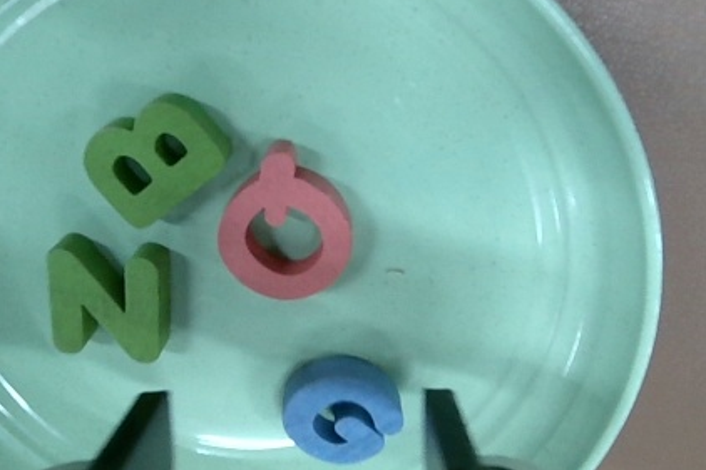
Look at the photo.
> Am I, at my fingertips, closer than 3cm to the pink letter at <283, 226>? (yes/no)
No.
